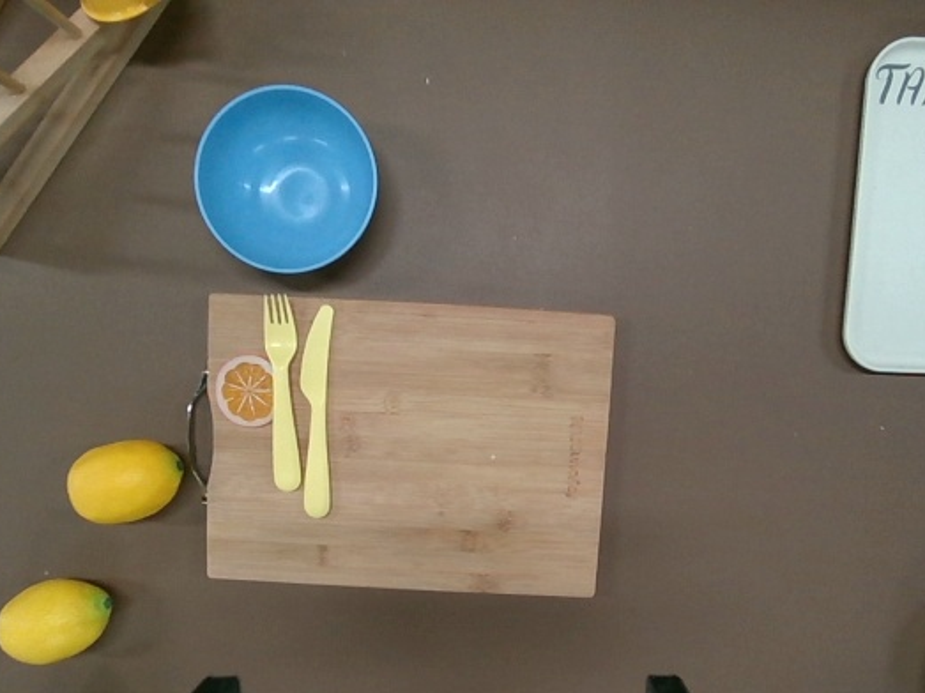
Judged by actual dimensions rather than image size, the smaller of the fruit @ (122,481) and the orange @ (244,384) is the orange.
To reach the wooden cutting board @ (469,411), the fruit @ (122,481) would have to move horizontally in the image, toward the right.
To sit at the horizontal centre of the frame, the orange @ (244,384) should move right.
